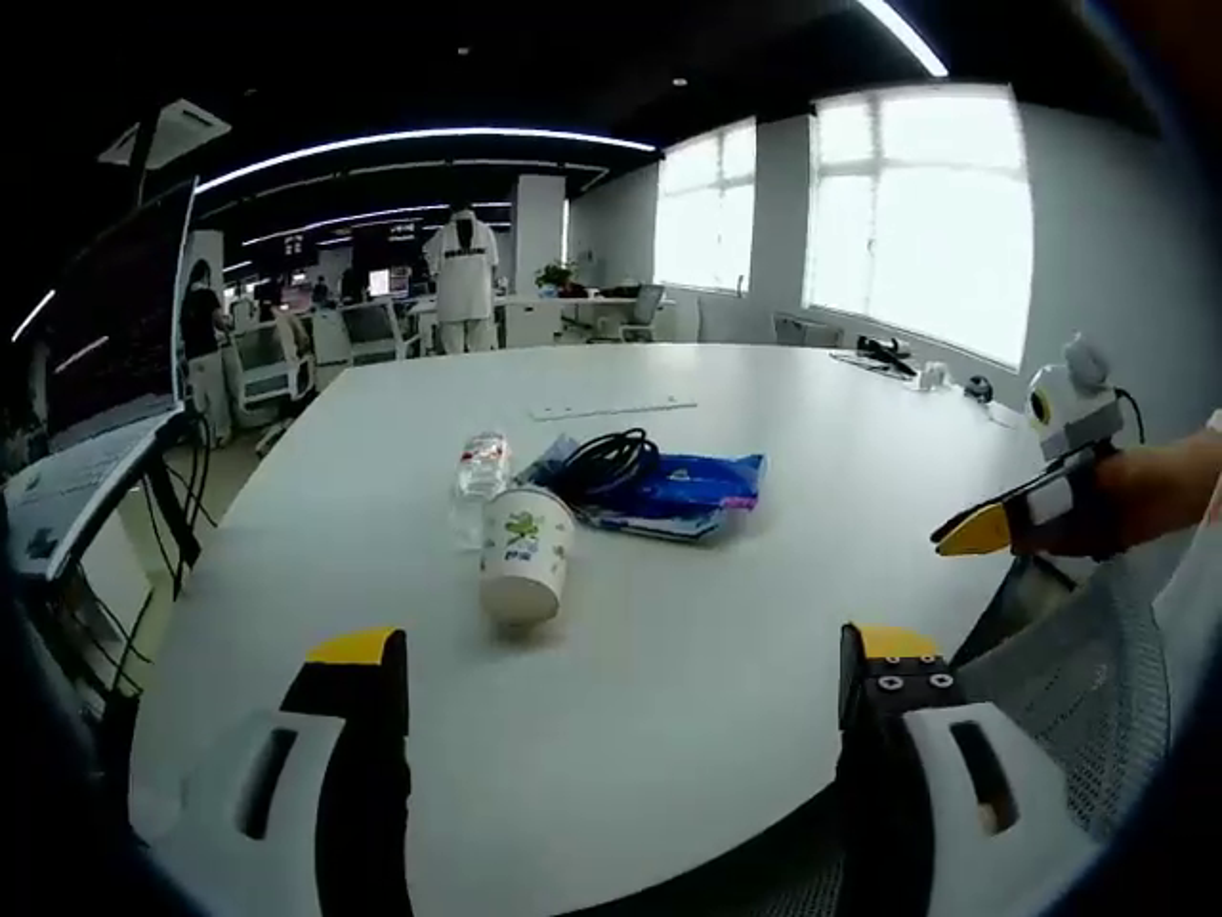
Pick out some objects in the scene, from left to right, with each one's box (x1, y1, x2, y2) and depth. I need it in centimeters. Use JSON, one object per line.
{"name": "office chair", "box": [338, 300, 407, 367], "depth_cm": 221.2}
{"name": "white shirt", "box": [424, 210, 498, 323], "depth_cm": 241.0}
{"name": "clear plastic bottle", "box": [451, 432, 512, 550], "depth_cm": 34.9}
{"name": "white paper cup", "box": [479, 487, 575, 627], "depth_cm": 24.8}
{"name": "blue plastic package", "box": [517, 436, 766, 543], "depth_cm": 37.2}
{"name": "green potted plant", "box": [535, 262, 575, 296], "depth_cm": 359.5}
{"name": "coiled black cable", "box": [546, 428, 659, 508], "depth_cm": 38.8}
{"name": "office chair", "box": [588, 285, 664, 344], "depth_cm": 326.9}
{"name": "office chair", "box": [773, 313, 844, 350], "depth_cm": 239.8}

